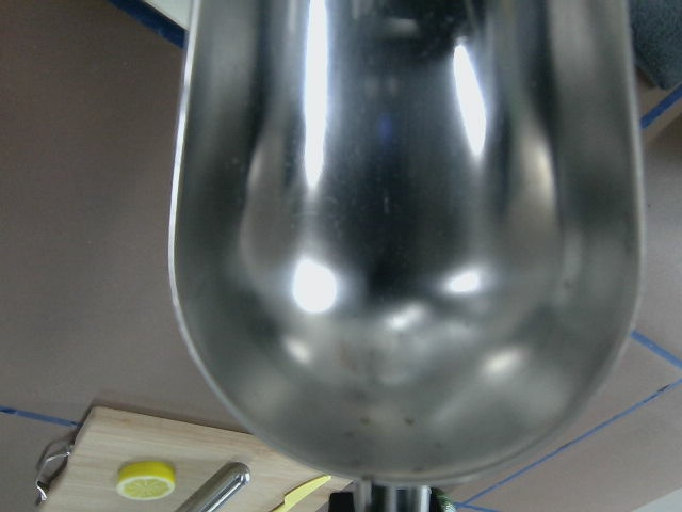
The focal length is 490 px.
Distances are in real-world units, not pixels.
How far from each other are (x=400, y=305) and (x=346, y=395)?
0.03 metres

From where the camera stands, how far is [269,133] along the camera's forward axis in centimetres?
15.8

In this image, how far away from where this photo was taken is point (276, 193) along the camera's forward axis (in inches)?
6.03

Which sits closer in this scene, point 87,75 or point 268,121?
point 268,121

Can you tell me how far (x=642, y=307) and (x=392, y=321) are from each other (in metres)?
0.47

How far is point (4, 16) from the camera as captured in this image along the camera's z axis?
24.9cm

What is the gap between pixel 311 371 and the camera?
0.14 m

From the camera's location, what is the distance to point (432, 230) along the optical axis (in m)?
0.15

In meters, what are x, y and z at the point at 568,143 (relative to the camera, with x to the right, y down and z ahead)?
(0.077, -0.038, 0.167)

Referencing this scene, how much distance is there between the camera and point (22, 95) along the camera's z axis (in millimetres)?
276

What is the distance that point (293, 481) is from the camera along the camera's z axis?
23.83 inches

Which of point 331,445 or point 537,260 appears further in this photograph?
point 537,260

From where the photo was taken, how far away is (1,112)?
0.28 metres

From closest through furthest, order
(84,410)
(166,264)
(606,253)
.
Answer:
(606,253)
(166,264)
(84,410)

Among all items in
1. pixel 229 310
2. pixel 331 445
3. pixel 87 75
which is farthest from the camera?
pixel 87 75

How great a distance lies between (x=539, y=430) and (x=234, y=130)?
131mm

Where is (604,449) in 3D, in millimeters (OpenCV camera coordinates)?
(390, 290, 731)

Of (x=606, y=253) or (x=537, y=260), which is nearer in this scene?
(x=537, y=260)

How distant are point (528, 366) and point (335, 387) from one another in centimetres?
5.7

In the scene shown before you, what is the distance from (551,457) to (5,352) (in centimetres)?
69.6

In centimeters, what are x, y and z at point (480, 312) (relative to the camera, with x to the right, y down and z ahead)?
(4.1, 1.7, 14.6)

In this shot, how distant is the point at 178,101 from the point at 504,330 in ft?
0.77

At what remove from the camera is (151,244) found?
1.178 feet
